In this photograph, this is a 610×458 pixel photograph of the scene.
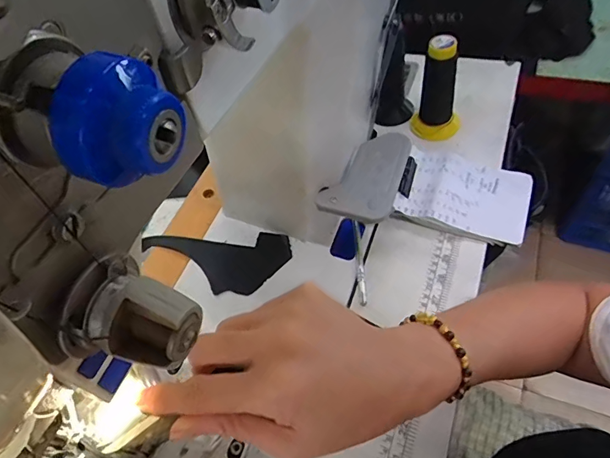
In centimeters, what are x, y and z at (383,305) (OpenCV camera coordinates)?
(8.2, 8.0, 45.4)

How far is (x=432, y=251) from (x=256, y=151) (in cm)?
22.4

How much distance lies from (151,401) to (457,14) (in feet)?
2.337

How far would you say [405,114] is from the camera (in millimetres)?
631

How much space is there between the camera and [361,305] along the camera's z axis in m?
0.454

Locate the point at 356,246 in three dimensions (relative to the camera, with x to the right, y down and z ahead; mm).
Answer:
(57, 20, 481)

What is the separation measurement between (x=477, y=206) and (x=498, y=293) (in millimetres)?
196

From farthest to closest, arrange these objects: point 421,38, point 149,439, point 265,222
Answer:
1. point 421,38
2. point 265,222
3. point 149,439

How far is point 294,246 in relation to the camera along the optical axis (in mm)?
499

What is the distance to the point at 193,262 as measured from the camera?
1.582 ft

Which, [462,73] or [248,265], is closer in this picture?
[248,265]

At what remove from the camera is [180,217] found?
1.732 feet

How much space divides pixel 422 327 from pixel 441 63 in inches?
15.07

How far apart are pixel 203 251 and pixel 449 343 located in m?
0.316

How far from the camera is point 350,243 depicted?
0.485m

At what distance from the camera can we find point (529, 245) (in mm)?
1487

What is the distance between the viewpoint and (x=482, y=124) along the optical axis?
0.616 meters

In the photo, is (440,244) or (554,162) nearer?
(440,244)

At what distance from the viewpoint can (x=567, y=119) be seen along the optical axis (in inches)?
33.60

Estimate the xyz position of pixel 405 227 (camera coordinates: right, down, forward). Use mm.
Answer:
(117, -2, 505)

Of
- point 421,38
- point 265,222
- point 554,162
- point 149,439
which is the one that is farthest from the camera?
point 554,162

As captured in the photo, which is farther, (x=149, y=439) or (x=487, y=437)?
(x=487, y=437)

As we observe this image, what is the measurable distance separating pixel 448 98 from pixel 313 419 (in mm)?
495
